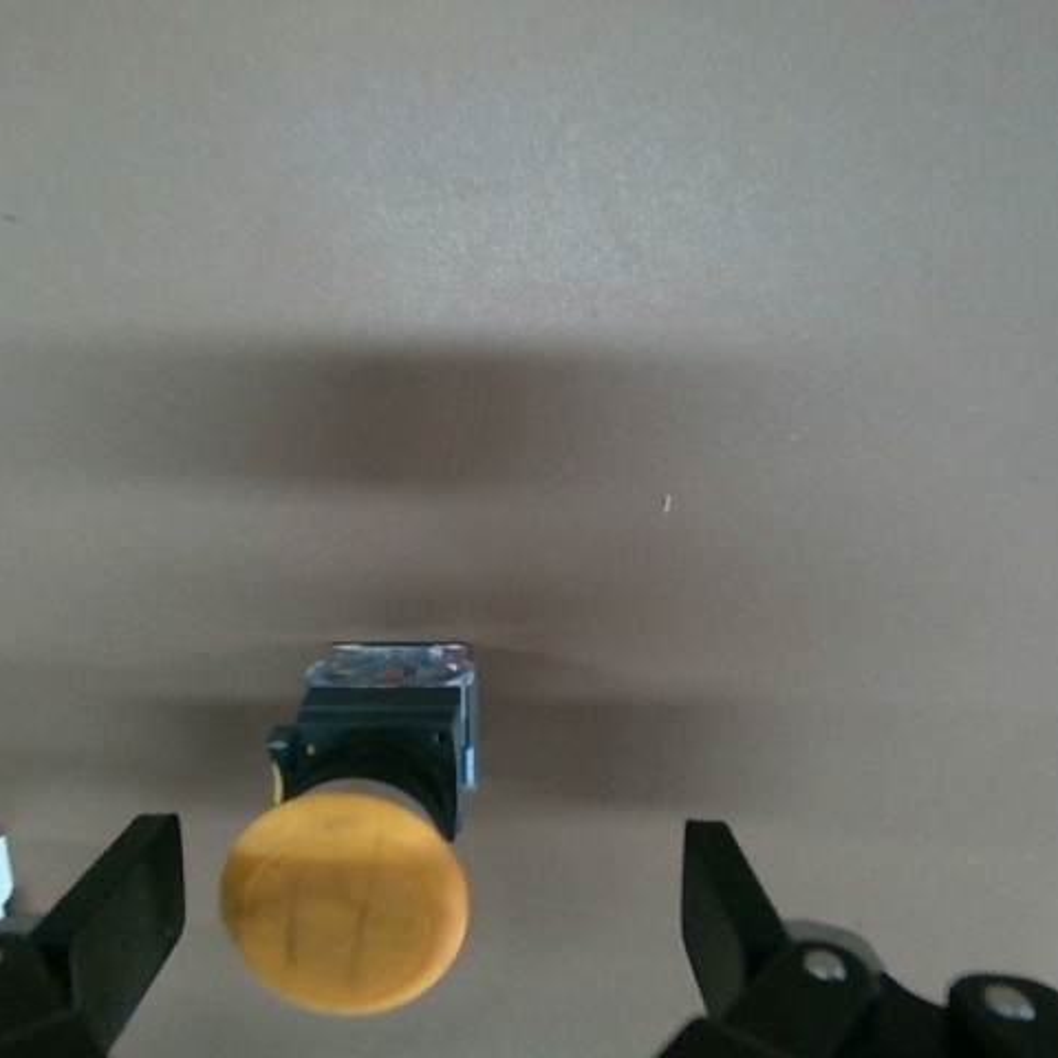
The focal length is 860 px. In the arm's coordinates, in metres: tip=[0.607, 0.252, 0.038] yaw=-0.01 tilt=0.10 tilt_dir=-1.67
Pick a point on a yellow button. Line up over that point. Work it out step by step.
Yellow button: pixel (342, 887)
Where the gripper would land: (440, 842)
Gap right in the picture ≈ -0.012 m
Gap up in the picture ≈ 0.017 m (measured parallel to the ground, though from here the point appears below the landing spot)
Picture right, in the arm's axes = (cos(yaw), sin(yaw)) = (cos(-0.01), sin(-0.01)) = (1.000, -0.010)
Picture up, in the arm's axes = (-sin(yaw), cos(yaw)) = (0.010, 1.000)
Move = gap right * picture right + gap up * picture up = -0.012 * (1.000, -0.010) + 0.017 * (0.010, 1.000) = (-0.012, 0.017) m
Goal = tip + move = (0.607, 0.252) + (-0.012, 0.017) = (0.595, 0.269) m
Distance to move = sqrt((-0.012)^2 + 0.017^2) = 0.021 m
Already lined up (within 0.02 m)? 0.021 >= 0.02, so no
